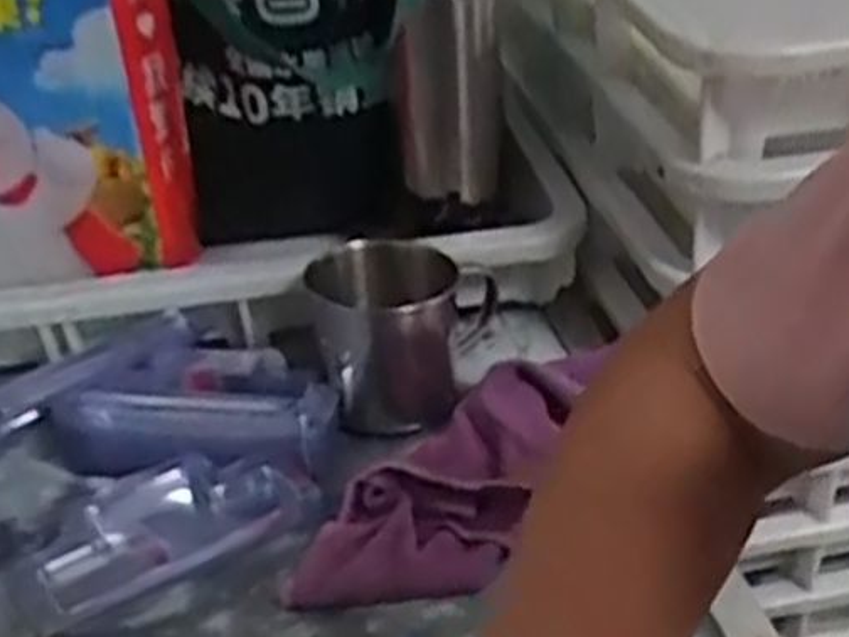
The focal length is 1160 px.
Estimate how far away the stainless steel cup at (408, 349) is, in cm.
65.4
